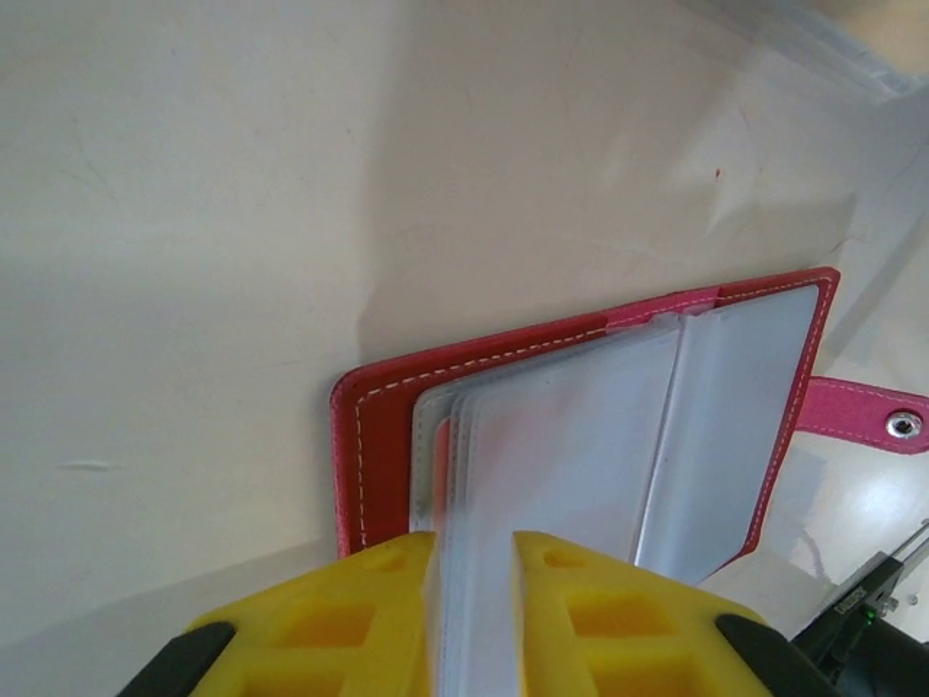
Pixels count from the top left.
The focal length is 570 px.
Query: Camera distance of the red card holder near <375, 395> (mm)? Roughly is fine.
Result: 85 millimeters
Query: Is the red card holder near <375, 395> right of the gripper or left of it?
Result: left
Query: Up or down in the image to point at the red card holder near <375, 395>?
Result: up
